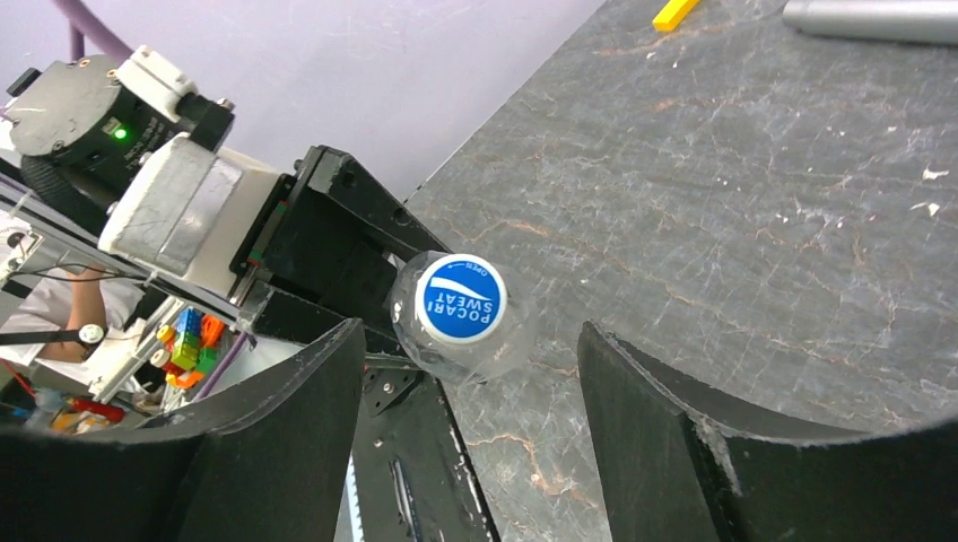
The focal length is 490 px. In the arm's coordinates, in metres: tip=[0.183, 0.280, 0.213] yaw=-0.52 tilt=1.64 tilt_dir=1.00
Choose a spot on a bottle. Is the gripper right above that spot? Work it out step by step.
Bottle: pixel (463, 311)
Spot straight below the gripper: (472, 327)
Error right in the image ~ -0.001 m
Error up in the image ~ 0.005 m
Image right, in the arm's axes = (cos(yaw), sin(yaw)) = (cos(-0.52), sin(-0.52)) = (0.868, -0.497)
Image up, in the arm's axes = (-sin(yaw), cos(yaw)) = (0.497, 0.868)
Move = error right * image right + error up * image up = -0.001 * (0.868, -0.497) + 0.005 * (0.497, 0.868) = (0.002, 0.005) m
New position = tip + move = (0.183, 0.280) + (0.002, 0.005) = (0.185, 0.285) m
Distance to move = sqrt(0.002**2 + 0.005**2) = 0.005 m
Lined up (within 0.02 m)? 0.005 < 0.02, so yes
